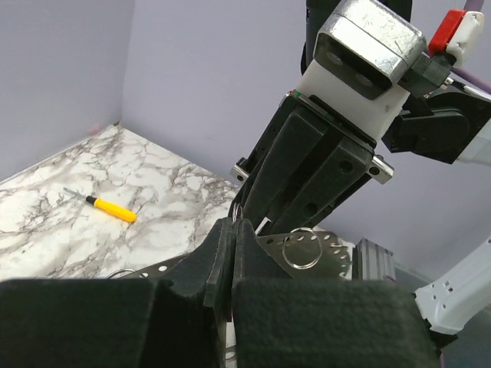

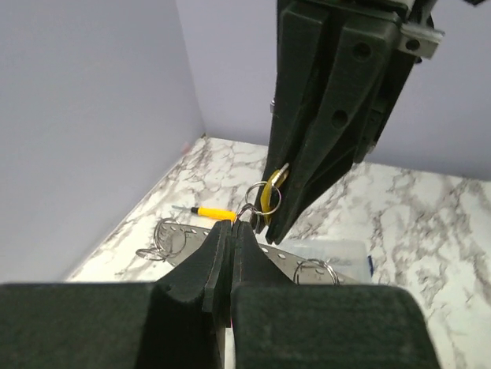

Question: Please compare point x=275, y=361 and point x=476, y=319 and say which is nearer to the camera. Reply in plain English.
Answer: Point x=275, y=361, by the look of it.

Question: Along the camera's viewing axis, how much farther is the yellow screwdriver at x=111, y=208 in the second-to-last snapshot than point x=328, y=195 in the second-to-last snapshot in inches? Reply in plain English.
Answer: Close to 15.8 inches.

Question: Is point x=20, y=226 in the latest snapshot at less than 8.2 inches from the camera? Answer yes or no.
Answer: no

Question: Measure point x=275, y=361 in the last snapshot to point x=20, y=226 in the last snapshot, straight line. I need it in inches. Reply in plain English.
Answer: That's roughly 23.1 inches.

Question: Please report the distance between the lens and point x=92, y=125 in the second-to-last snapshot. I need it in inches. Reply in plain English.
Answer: Estimated at 28.8 inches.

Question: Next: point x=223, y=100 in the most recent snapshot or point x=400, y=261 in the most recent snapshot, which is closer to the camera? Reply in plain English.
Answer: Point x=400, y=261 in the most recent snapshot is nearer.

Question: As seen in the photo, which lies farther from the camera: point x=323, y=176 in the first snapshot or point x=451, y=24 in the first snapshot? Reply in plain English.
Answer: The farther one is point x=323, y=176 in the first snapshot.

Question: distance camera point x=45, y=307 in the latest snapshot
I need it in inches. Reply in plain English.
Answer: I'd estimate 1.2 inches.

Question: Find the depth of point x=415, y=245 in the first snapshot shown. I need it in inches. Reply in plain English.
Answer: About 30.6 inches from the camera.

